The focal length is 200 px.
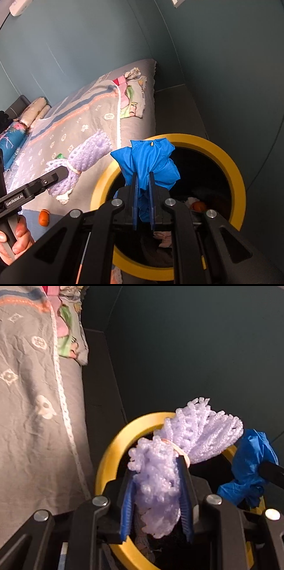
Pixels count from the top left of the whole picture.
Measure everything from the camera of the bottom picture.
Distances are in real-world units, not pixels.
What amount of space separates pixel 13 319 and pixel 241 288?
2.013 feet

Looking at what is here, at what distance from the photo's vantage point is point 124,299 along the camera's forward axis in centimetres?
116.6

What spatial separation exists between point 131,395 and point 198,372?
1.573 feet

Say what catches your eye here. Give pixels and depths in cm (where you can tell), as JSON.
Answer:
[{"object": "lilac foam net", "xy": [171, 454]}, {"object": "yellow-rimmed bin", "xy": [105, 470], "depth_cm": 20.5}]

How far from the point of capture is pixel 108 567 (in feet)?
0.654

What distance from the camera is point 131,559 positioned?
151 millimetres

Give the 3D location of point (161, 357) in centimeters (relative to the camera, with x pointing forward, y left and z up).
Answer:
(74.4, -7.8, 28.3)

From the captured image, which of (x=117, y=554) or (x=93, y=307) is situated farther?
(x=93, y=307)

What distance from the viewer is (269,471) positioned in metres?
0.159

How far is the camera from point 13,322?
344mm

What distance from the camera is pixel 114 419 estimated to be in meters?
0.986

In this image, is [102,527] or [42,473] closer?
[102,527]

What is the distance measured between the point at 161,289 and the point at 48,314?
0.579 metres

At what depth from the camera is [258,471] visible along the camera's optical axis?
16.8 cm

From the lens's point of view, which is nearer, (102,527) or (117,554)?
(102,527)

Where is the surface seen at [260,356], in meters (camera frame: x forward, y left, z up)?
(0.369, -0.274, 0.165)

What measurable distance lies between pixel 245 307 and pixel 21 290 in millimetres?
718

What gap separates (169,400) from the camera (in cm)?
69.9
